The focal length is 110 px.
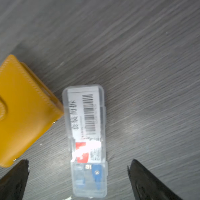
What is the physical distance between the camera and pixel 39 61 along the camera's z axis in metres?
0.114

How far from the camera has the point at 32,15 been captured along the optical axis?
0.105 m

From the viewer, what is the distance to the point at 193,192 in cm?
15.6

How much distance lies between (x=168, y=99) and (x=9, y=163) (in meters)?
0.195

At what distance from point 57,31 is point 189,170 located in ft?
0.678

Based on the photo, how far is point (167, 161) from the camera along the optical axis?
0.145 m

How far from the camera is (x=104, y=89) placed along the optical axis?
124 millimetres

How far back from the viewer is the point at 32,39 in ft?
0.360

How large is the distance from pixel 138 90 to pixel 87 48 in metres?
0.067

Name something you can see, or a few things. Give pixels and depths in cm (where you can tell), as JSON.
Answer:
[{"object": "clear case", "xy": [86, 121]}, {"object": "yellow wallet", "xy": [9, 111], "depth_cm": 10.6}]

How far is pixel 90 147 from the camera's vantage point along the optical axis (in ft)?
0.400

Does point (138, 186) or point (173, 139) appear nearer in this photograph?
point (138, 186)

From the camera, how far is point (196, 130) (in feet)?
0.452

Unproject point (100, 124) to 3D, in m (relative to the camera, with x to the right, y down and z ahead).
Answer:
(-0.001, 0.024, 0.117)

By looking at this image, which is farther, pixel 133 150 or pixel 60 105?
pixel 133 150

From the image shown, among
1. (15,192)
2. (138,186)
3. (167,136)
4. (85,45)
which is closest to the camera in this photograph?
(15,192)

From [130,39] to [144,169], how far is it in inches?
4.15

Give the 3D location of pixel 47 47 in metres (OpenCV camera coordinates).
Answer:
(-0.056, -0.053, 0.112)
